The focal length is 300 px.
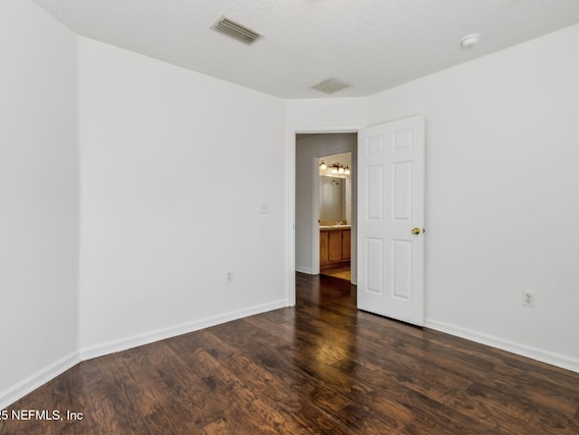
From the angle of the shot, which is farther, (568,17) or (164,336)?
(164,336)

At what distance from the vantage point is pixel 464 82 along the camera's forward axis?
2.70m

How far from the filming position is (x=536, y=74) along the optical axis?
7.53ft

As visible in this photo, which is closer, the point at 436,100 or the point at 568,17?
the point at 568,17

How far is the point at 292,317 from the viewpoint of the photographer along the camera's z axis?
326cm

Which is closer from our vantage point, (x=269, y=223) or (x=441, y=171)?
(x=441, y=171)

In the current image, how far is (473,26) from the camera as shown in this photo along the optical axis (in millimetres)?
2140

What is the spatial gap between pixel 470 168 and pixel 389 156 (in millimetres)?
800

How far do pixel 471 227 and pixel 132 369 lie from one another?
3.05 meters

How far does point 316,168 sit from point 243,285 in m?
2.87

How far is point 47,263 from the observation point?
2.08 m

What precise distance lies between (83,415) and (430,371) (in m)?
2.23

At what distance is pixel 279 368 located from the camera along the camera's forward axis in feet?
7.17

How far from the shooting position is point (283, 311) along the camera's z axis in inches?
136

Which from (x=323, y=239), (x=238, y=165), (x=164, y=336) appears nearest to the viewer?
(x=164, y=336)

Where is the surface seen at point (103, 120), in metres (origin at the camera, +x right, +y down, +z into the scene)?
(-1.50, -0.78, 2.43)

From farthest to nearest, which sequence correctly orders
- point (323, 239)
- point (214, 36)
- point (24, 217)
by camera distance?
point (323, 239), point (214, 36), point (24, 217)

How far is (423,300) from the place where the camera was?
2.97 metres

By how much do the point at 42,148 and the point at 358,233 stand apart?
3011 mm

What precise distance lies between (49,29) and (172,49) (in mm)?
808

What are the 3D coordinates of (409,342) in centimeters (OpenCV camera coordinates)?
(107, 111, 260)

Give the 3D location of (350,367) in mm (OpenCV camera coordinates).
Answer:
(456, 1110, 2187)

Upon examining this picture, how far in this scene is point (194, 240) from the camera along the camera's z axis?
2937mm
